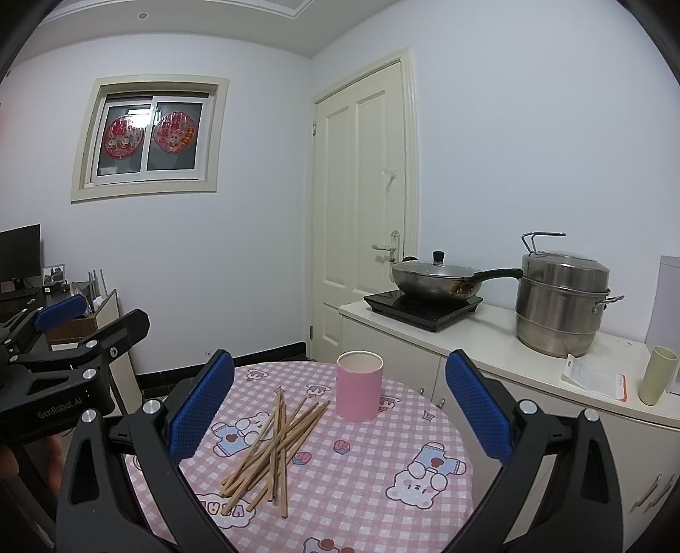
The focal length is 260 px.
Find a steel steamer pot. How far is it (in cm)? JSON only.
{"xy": [561, 306], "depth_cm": 43.4}
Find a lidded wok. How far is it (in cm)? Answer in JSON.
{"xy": [437, 283], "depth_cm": 70.4}
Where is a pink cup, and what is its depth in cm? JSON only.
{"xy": [360, 385], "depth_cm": 39.9}
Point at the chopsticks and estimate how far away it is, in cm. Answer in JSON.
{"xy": [276, 447], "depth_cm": 34.0}
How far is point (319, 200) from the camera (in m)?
1.772
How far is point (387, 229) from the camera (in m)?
1.313
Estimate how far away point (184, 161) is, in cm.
141.3
